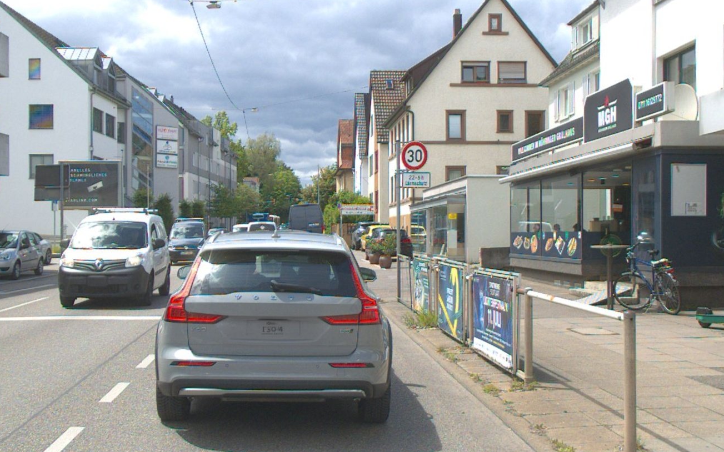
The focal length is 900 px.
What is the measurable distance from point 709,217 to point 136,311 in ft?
33.8

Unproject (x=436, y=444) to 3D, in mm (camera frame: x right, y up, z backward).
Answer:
(541, -1517, -6555)

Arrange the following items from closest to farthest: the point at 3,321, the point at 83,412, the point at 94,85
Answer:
the point at 83,412
the point at 3,321
the point at 94,85

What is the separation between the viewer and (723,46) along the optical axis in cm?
2006

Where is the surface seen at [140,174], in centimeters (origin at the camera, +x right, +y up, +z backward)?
(-1753, 390, -7029)

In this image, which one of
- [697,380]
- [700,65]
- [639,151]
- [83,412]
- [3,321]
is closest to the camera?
[83,412]

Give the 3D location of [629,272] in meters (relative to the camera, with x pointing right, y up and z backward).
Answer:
(4.76, -0.80, -16.24)

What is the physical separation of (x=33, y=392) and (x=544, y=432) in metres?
4.62

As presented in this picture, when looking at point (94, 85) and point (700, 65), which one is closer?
point (700, 65)

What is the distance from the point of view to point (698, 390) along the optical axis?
8.19 m

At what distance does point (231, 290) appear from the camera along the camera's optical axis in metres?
6.84

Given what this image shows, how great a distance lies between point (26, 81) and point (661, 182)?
52.7 meters

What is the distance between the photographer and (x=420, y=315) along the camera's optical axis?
13.9 m

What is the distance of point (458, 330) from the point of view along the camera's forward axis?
12214 mm

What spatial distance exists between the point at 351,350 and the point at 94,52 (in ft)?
197

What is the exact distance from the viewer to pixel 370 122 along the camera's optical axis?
71038 millimetres

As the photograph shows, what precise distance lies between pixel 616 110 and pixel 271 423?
13.3 meters

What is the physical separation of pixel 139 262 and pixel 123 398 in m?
10.3

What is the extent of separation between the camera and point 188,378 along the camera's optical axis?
239 inches

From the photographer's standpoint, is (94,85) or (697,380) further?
(94,85)

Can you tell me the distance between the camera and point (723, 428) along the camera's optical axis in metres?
6.71

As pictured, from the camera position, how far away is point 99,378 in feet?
29.6
